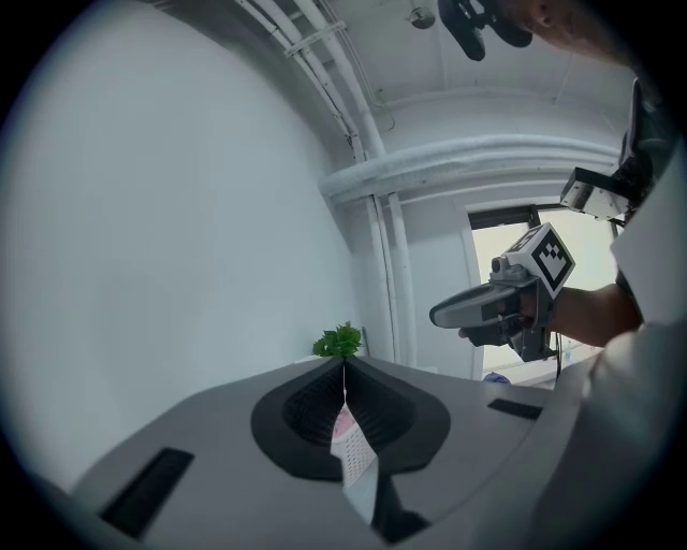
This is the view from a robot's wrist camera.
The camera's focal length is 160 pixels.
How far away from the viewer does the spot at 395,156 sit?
Depth: 92.6 cm.
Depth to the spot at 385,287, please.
The spot at 385,287 sits about 129.1 cm away.
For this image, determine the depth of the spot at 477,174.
It's roughly 108.3 cm from the lens.
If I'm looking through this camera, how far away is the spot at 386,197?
Estimated at 131.9 cm.
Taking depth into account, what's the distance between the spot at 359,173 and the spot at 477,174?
roughly 111.9 cm
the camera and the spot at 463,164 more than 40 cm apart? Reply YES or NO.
YES.
